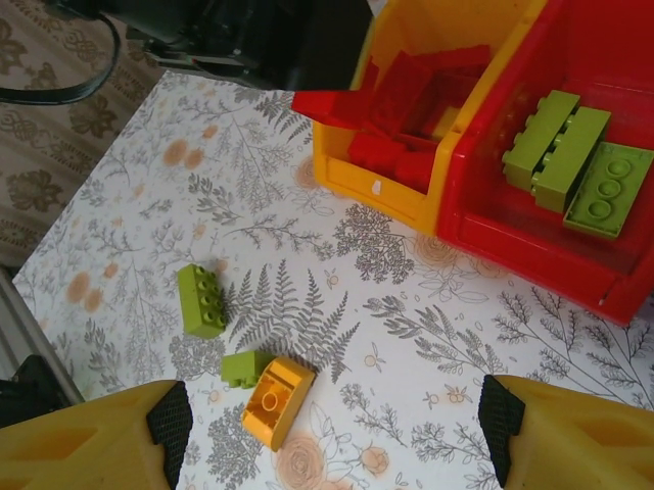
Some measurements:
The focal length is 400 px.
spatial distance the small green brick at (245, 365) to the orange brick at (277, 399) (m): 0.03
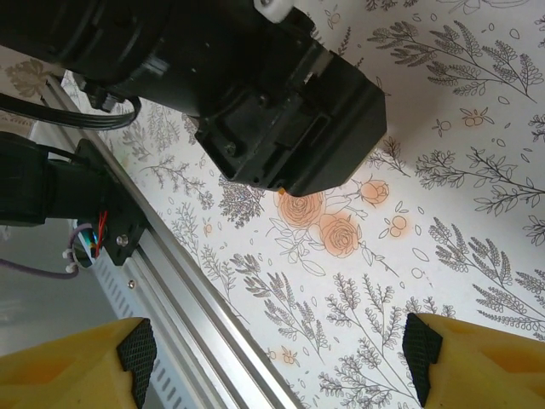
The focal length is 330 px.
spatial distance point (482, 175) to the metal table rail at (170, 290) (m): 0.29
